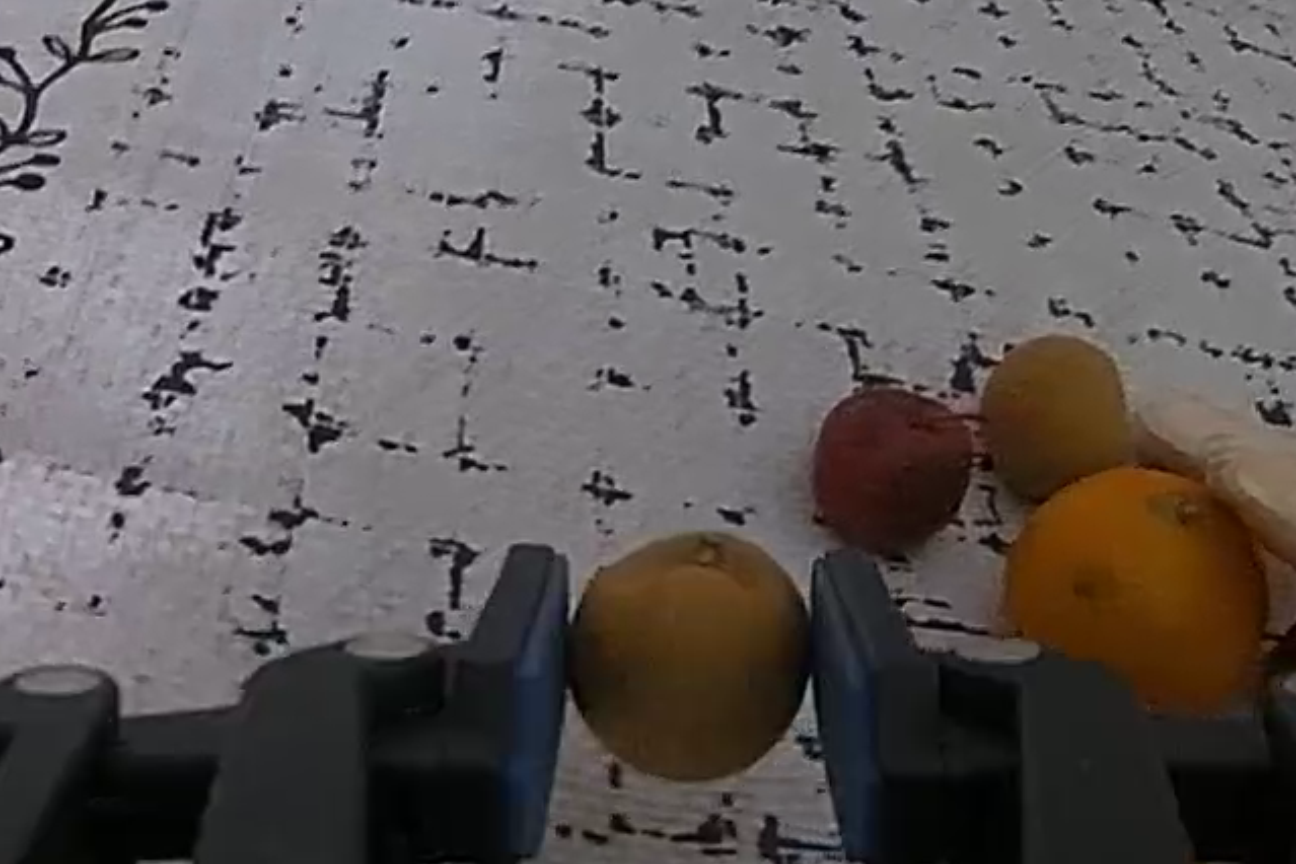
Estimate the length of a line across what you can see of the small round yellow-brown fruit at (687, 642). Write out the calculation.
Real size ≈ 2.3 cm
Opposite edges: (687, 534), (687, 781)
Apparent size = 781 − 534 = 247 px
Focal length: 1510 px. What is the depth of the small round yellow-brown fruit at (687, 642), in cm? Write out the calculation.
Depth = focal length × real size ÷ apparent size = 1510 × 2.3 ÷ 247 = 14.1 cm
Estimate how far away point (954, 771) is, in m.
0.096
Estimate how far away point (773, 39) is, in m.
0.360
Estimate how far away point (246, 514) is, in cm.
19.4
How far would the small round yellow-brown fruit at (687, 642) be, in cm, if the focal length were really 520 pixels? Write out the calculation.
Depth = focal length × real size ÷ apparent size = 520 × 2.3 ÷ 247 = 4.8 cm
